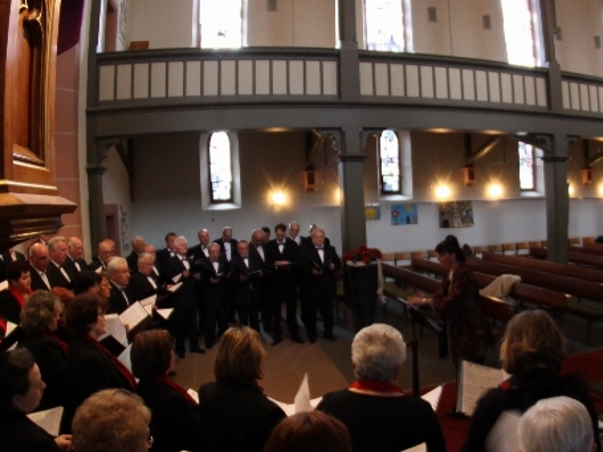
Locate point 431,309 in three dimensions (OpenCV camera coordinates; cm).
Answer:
(119, 76, 488)

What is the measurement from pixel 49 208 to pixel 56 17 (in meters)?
0.66

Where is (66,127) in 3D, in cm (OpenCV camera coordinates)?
(-301, -128, 778)

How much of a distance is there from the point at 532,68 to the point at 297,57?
179 inches

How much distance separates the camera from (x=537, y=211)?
1342cm

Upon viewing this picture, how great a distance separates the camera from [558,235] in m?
9.87

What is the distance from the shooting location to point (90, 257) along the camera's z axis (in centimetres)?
849

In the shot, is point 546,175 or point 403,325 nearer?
point 403,325

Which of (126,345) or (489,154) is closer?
(126,345)

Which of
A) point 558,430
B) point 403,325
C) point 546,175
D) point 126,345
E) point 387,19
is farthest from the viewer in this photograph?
point 387,19

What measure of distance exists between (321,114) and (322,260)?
2.59m

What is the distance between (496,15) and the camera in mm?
12365

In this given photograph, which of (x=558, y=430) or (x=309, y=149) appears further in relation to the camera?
(x=309, y=149)

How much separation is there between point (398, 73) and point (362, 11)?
10.1 feet

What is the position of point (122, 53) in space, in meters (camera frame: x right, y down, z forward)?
(-2.54, -2.50, 8.55)

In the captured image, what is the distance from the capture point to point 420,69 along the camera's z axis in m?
9.05

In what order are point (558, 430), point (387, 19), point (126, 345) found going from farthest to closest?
1. point (387, 19)
2. point (126, 345)
3. point (558, 430)

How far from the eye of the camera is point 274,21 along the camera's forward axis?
36.3ft

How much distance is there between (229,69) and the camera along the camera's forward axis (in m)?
8.60

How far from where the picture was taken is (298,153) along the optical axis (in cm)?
1142

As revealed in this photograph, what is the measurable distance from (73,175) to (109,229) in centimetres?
153

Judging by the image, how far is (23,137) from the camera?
1660 mm

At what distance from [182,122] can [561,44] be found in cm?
996
